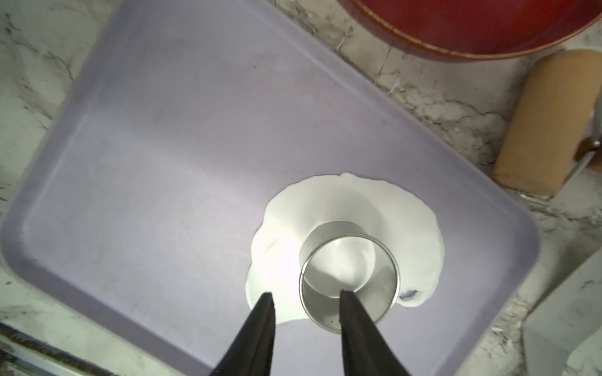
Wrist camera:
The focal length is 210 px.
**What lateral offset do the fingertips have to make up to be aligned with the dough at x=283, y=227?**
Left by 17 millimeters

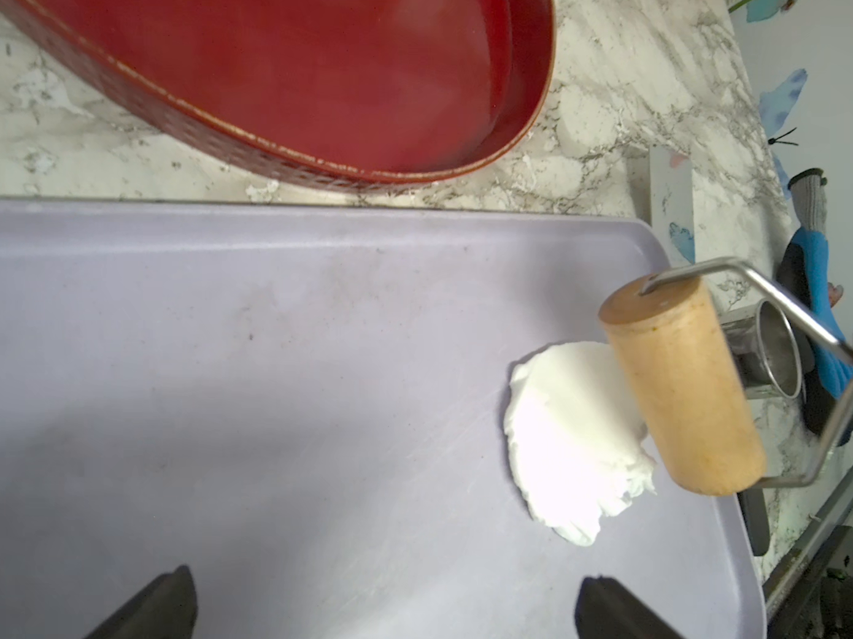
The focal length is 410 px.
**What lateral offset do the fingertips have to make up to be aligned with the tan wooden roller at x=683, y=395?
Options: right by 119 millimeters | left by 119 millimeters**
right by 119 millimeters

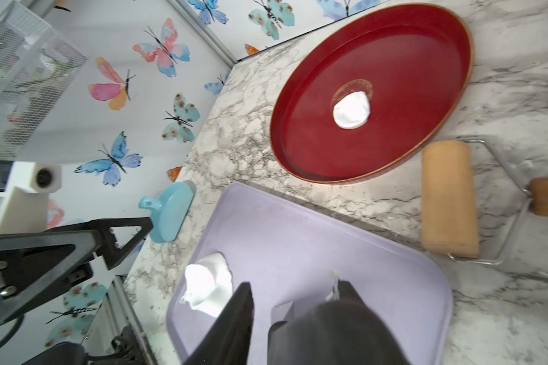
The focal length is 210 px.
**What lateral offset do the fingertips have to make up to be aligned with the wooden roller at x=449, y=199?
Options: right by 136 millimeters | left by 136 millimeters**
right by 136 millimeters

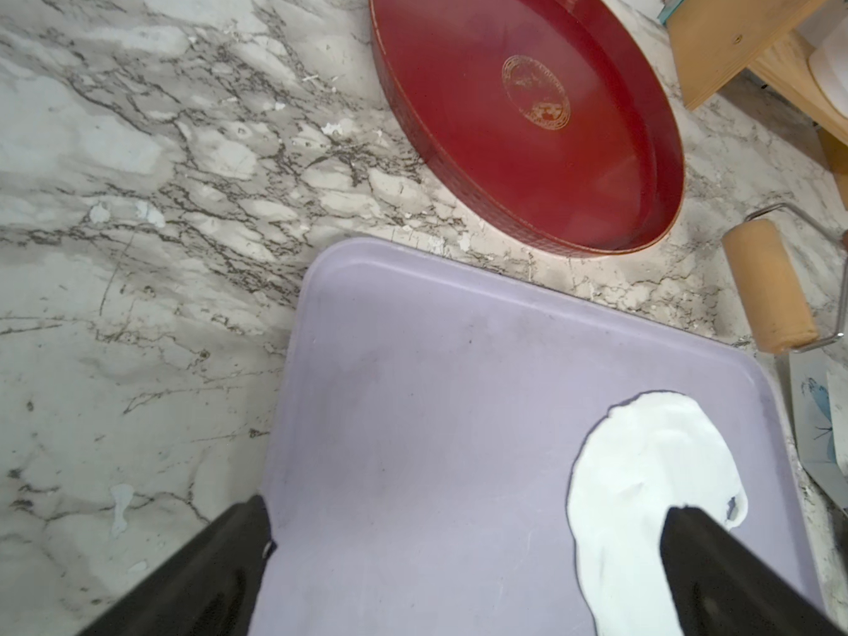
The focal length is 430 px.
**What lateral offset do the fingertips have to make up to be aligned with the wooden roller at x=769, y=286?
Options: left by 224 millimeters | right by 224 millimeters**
right by 224 millimeters

